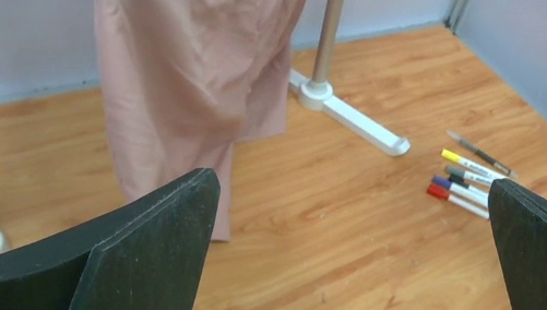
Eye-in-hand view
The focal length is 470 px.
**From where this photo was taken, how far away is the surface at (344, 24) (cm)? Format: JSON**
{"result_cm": 94.9}

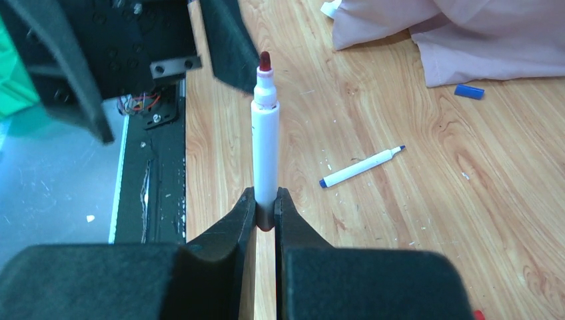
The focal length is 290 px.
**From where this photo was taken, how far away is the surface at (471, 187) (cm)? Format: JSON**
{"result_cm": 30.8}

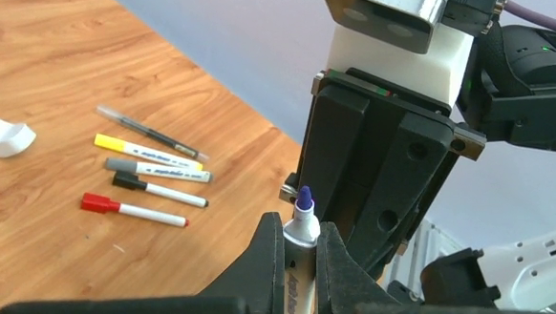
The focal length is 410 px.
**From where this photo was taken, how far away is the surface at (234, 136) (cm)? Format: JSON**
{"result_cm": 60.6}

